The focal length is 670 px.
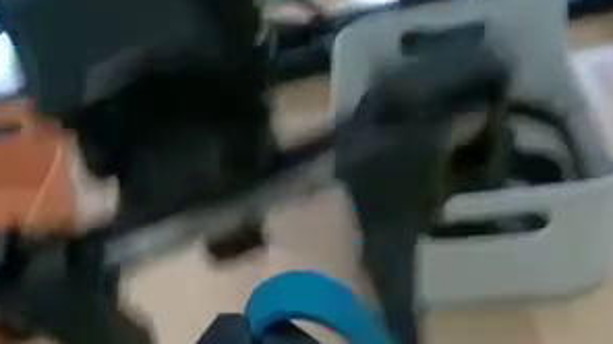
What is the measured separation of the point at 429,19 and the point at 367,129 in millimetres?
306

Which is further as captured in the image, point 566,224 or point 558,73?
point 558,73

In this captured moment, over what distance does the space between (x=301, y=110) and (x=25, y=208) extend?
0.240 m

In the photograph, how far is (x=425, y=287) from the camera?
0.367 meters

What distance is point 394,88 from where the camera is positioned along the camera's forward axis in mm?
187

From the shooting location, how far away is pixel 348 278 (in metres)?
0.406

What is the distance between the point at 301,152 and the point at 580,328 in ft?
0.711

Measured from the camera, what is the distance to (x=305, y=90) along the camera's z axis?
0.582 metres

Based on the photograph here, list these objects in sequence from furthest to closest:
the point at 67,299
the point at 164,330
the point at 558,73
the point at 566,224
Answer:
1. the point at 558,73
2. the point at 164,330
3. the point at 566,224
4. the point at 67,299

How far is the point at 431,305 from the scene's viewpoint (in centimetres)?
37.7

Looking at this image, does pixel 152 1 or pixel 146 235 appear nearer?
pixel 152 1

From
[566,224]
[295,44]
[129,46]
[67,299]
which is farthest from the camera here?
[295,44]

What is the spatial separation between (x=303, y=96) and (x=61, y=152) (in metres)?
0.205

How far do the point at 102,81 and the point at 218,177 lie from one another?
53 millimetres

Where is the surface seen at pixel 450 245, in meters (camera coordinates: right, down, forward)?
(0.069, 0.037, 0.343)

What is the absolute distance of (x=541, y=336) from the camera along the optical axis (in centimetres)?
35.2

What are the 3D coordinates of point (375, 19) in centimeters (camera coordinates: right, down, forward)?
(4.4, -10.3, 48.0)

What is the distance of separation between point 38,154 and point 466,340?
1.178 ft

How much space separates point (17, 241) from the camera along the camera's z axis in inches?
7.40

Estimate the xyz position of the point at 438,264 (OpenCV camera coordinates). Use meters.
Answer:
(0.065, 0.047, 0.353)

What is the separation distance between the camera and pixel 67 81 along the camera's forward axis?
0.497 feet

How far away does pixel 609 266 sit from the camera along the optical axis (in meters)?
0.365

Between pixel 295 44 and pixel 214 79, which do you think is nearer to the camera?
pixel 214 79
